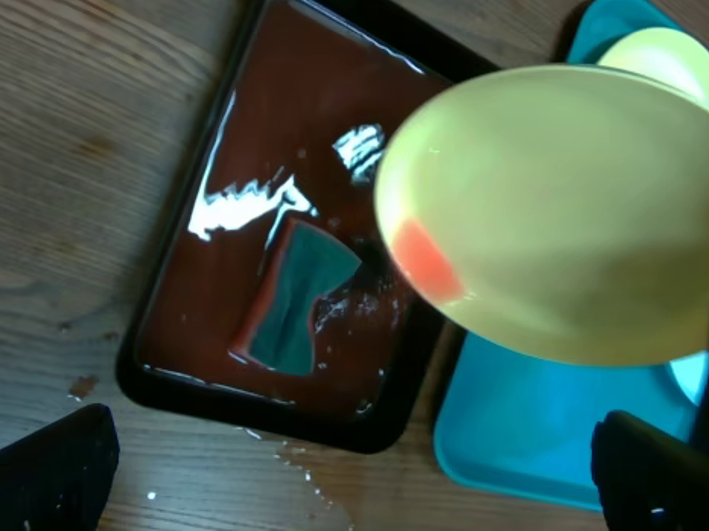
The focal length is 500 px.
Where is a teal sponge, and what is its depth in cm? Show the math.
Pixel: (297, 294)
Opposite edges: (269, 368), (327, 233)
Size in the image = sqrt((327 - 269)^2 + (368 - 233)^2) = 147 px
True size ≈ 9.8 cm
Depth = focal length * true size / size in the image = 500 * 9.8 / 147 = 33.3 cm
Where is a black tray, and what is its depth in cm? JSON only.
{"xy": [172, 273], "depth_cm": 30.2}
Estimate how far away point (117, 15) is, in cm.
27.8
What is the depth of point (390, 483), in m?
0.380
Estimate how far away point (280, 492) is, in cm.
34.8
